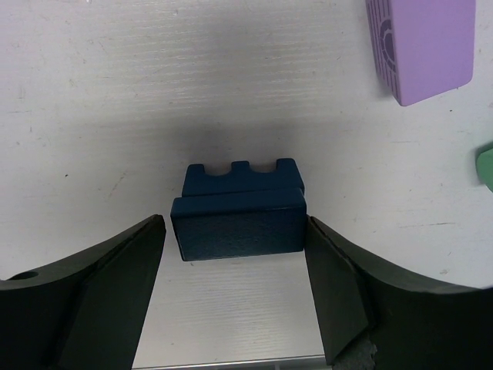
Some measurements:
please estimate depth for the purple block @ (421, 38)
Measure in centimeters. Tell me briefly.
From the viewpoint of this photo, the purple block @ (421, 38) is 11.4cm away.
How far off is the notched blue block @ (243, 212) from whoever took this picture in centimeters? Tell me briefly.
From the lens, the notched blue block @ (243, 212) is about 13.3cm away.
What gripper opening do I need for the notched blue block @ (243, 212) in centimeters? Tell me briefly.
The physical width of the notched blue block @ (243, 212) comes out to 6.0cm.
